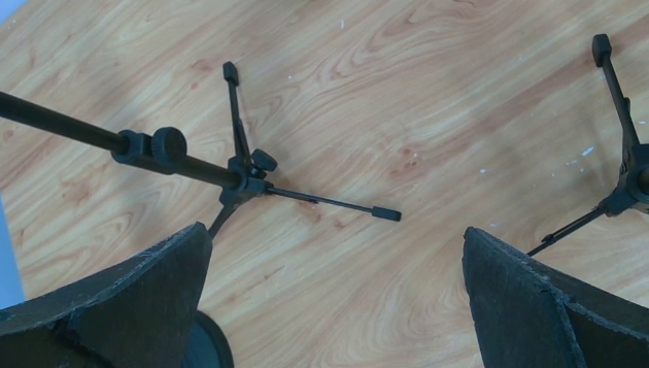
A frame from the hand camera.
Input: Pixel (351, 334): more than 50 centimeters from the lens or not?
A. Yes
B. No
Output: B
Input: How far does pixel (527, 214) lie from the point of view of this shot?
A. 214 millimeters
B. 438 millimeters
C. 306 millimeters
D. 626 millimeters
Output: C
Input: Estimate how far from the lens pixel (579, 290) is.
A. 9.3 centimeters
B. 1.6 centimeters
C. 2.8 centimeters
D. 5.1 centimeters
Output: A
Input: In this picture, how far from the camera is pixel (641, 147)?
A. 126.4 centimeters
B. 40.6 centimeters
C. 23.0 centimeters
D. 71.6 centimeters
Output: C
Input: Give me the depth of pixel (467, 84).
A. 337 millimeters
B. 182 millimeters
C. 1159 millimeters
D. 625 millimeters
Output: A
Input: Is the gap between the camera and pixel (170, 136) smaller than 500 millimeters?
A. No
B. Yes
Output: B
